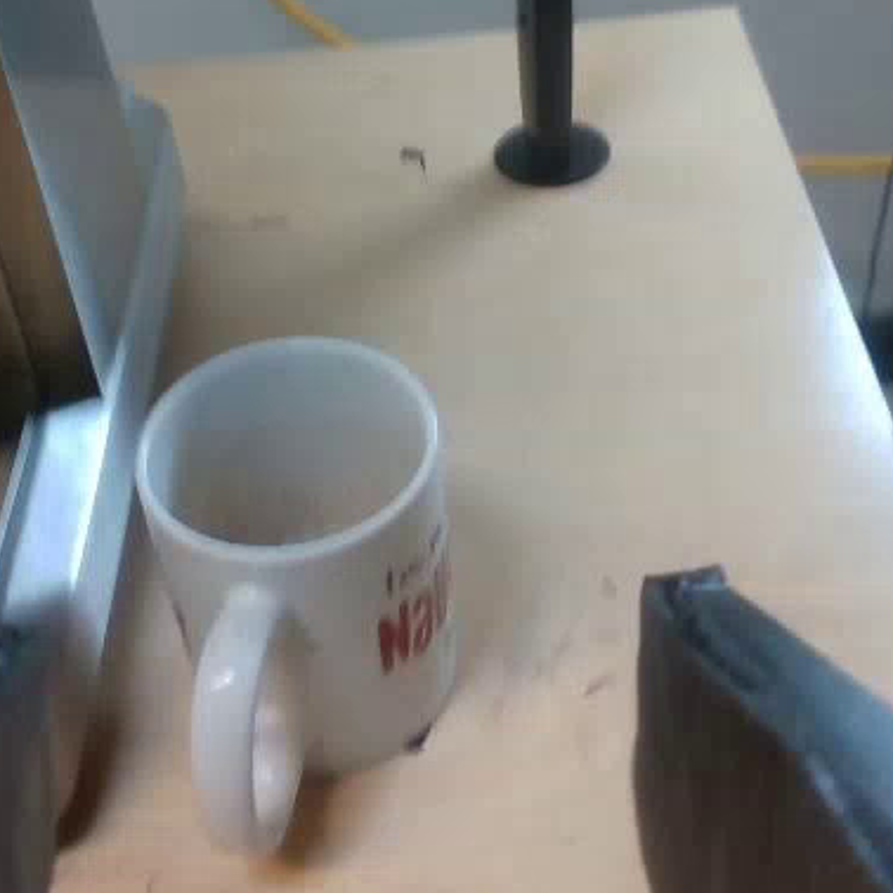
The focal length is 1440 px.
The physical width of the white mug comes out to 7.3 centimeters.
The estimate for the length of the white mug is 12.2 centimeters.
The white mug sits 42.8 centimeters from the camera.
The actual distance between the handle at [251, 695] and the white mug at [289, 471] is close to 10.0 centimeters.
